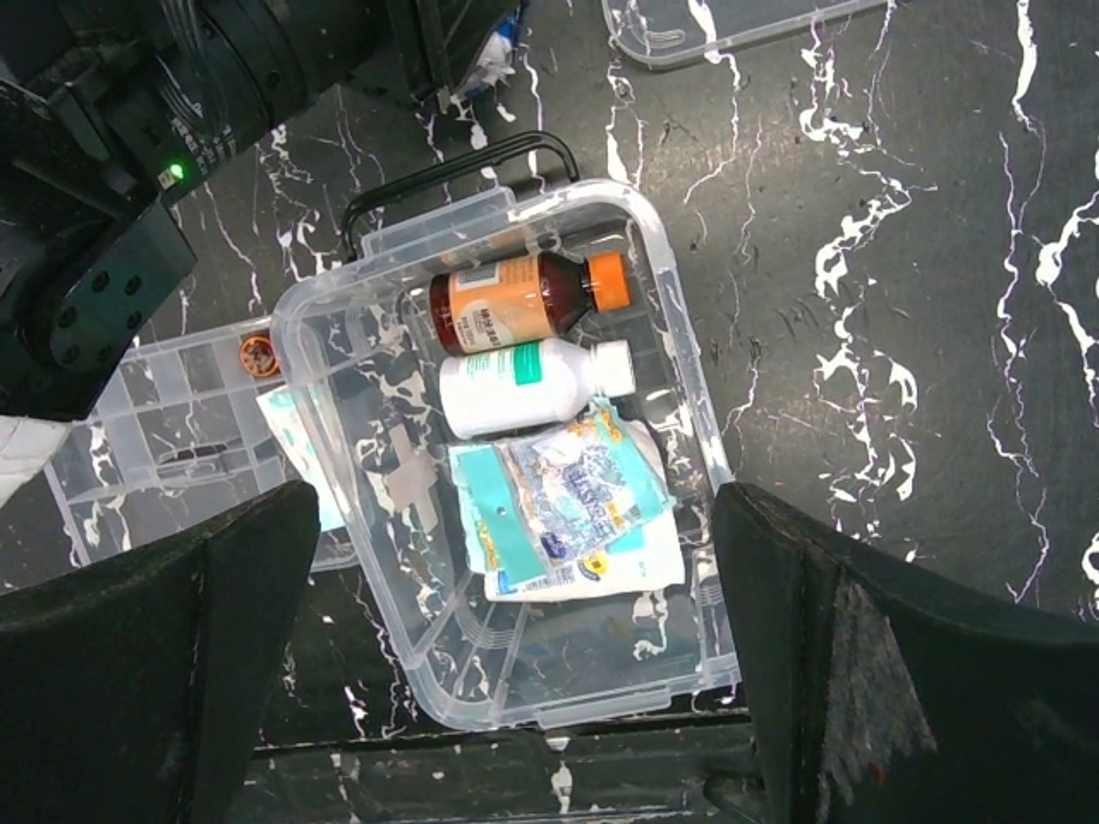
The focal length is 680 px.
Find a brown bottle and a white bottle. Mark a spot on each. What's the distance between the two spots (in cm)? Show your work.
Brown bottle: pixel (524, 299), depth ≈ 33.5 cm
White bottle: pixel (540, 381), depth ≈ 34.5 cm
Offset across the image ≈ 4.1 cm
Depth offset = 34.5 − 33.5 = 1.0 cm
Distance = √(offset across the image² + depth offset²) = √(4.1² + 1.0²) = 4.2 cm
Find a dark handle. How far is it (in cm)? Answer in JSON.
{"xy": [528, 141], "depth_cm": 35.9}
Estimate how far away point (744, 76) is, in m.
0.337
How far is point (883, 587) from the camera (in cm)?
8.5
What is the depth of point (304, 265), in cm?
39.5
